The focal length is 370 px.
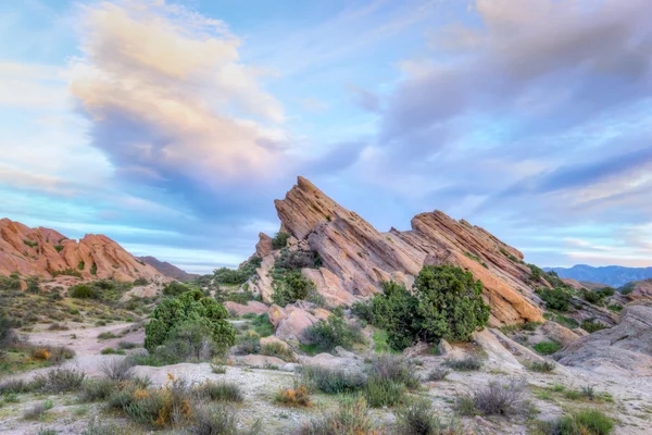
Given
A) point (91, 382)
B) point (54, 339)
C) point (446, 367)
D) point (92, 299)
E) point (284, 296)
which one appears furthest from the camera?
point (92, 299)

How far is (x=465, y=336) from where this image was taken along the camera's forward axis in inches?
665

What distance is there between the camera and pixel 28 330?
86.3ft

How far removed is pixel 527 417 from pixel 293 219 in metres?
53.0

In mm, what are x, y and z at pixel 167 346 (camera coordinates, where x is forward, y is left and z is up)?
(15125, 6527, -5316)

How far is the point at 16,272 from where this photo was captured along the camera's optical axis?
2012 inches

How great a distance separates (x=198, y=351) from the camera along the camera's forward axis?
595 inches

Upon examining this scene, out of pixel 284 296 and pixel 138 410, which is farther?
pixel 284 296

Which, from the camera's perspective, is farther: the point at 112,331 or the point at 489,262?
the point at 489,262

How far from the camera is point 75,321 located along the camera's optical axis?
30984mm

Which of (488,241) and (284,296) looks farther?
(488,241)

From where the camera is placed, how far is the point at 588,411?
25.2ft

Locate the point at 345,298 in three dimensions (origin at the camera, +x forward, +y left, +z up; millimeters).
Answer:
(33438, -1735, -7388)

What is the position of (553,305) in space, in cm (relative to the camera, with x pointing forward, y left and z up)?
(3566, -2215, -851)

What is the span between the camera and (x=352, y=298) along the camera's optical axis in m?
33.9

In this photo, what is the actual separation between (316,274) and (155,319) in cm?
2157

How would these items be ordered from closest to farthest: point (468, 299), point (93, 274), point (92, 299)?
point (468, 299)
point (92, 299)
point (93, 274)

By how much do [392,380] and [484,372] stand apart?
5.13m

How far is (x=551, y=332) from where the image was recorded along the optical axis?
22984 millimetres

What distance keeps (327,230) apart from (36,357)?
1386 inches

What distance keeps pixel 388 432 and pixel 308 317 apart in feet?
54.0

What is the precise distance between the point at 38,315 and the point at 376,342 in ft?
92.5

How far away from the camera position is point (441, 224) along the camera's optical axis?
192 feet
